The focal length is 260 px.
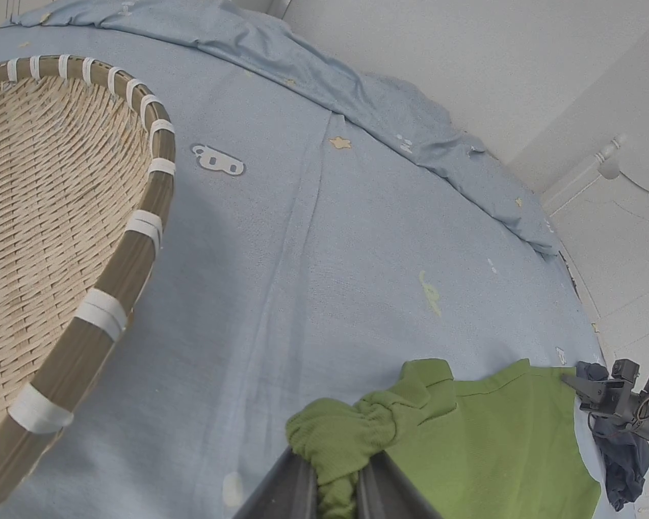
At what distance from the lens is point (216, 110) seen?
0.895ft

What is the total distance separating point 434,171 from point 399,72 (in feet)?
3.56

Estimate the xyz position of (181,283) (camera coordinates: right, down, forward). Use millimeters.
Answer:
(-81, 12, 140)

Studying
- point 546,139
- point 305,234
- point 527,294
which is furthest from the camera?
point 546,139

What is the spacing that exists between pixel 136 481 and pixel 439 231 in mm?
382

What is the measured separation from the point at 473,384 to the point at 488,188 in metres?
0.51

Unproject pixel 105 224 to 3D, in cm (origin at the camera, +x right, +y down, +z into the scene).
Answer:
(-12.2, -2.4, 12.5)

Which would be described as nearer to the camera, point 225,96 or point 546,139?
point 225,96

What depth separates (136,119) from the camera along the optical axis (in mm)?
122

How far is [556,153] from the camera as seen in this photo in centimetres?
112.4

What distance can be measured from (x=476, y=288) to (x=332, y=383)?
25.2cm

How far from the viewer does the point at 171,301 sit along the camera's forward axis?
0.13 meters

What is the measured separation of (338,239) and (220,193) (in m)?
0.10

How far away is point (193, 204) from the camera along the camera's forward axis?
0.588 feet

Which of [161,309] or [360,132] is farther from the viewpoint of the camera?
[360,132]

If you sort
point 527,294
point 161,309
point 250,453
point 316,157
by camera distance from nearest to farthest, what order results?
point 250,453 < point 161,309 < point 316,157 < point 527,294

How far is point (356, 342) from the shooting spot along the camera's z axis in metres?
0.17

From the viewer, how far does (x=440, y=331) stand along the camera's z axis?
0.22 metres

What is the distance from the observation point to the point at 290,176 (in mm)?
253

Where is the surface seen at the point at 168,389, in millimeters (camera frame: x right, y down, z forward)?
(-73, 58, 103)

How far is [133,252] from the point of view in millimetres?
64

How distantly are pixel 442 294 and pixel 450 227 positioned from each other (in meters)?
0.16

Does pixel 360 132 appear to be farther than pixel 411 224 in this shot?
Yes
